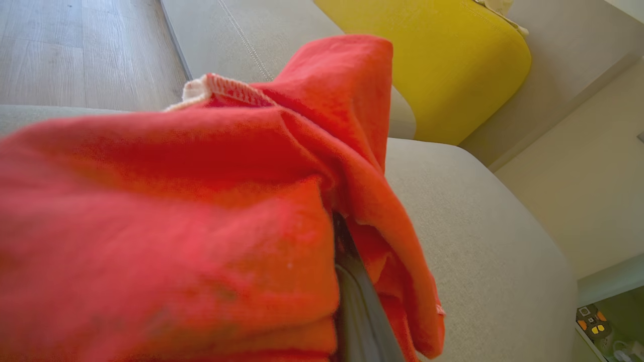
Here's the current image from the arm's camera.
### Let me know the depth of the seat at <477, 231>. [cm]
39.4

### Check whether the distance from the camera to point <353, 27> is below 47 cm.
no

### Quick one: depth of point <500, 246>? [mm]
395

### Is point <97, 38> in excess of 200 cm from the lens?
no

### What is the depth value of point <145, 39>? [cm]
96.0

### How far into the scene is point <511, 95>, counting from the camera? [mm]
813

